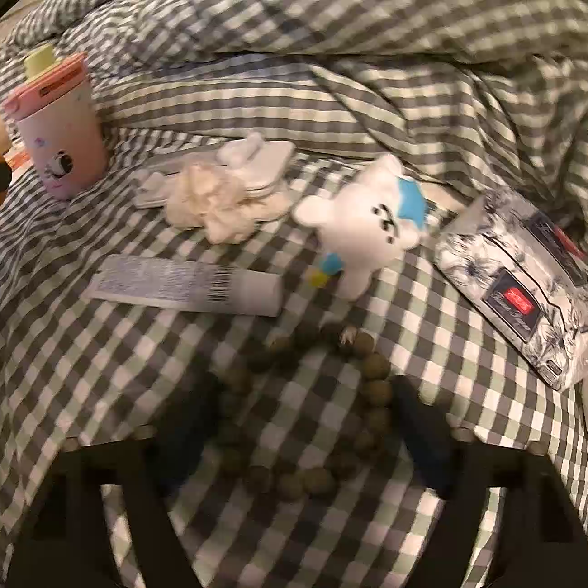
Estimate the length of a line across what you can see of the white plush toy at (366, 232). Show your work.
Actual size: about 4.3 cm
Opposite edges: (333, 194), (392, 261)
Size in pixels = sqrt((392 - 333)^2 + (261 - 194)^2) = 89 px
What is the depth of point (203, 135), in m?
0.203
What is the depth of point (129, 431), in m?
0.094
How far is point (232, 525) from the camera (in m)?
0.080
